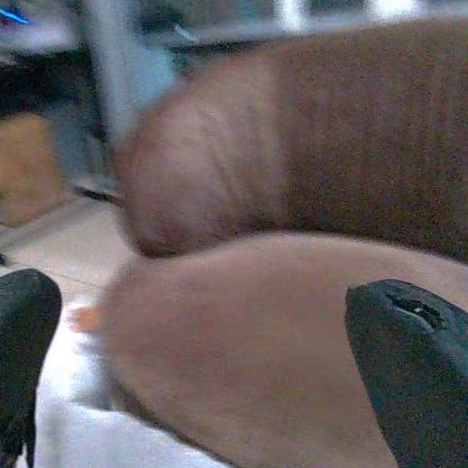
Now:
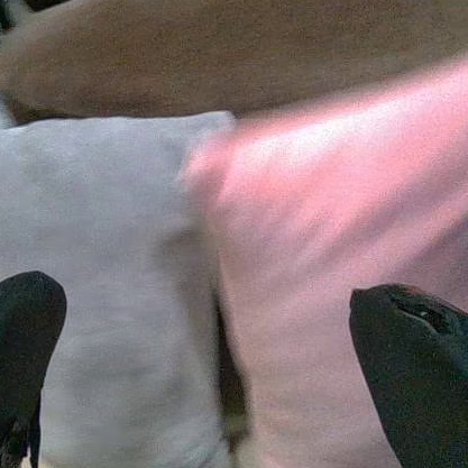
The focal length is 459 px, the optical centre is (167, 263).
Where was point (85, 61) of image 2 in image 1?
[166, 377]
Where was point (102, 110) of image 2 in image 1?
[171, 425]
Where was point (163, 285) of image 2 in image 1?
out of view
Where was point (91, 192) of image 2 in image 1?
out of view
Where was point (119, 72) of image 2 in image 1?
[189, 403]
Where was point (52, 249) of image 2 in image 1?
out of view
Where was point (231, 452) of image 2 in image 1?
out of view
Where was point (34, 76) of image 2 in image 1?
[125, 365]
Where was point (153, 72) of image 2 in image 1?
[214, 417]
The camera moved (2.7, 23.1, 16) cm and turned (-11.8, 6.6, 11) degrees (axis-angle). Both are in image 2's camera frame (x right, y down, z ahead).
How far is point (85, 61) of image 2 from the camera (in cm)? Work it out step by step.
Match in image 1: (166, 377)
Lens distortion: small
Corrected for the turn = (166, 377) rotated by (11.8, -6.6, -11) degrees = (126, 284)
Parallax in y = 284 - 61 = 223 px
Pixels from centre = 284 - 263 = 21 px
Depth = (focal length * move down - pixels from centre * move ahead) / parallax = (459 * 23.1 - 21 * 16) / 223 = (10602.9 - 336) / 223 = 10266.9 / 223 = 46.0 cm
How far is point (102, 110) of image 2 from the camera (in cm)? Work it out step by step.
Match in image 1: (171, 425)
Lens distortion: small
Corrected for the turn = (171, 425) rotated by (11.8, -6.6, -11) degrees = (140, 327)
Parallax in y = 327 - 110 = 217 px
Pixels from centre = 327 - 263 = 64 px
Depth = (focal length * move down - pixels from centre * move ahead) / parallax = (459 * 23.1 - 64 * 16) / 217 = (10602.9 - 1024) / 217 = 9578.9 / 217 = 44.1 cm
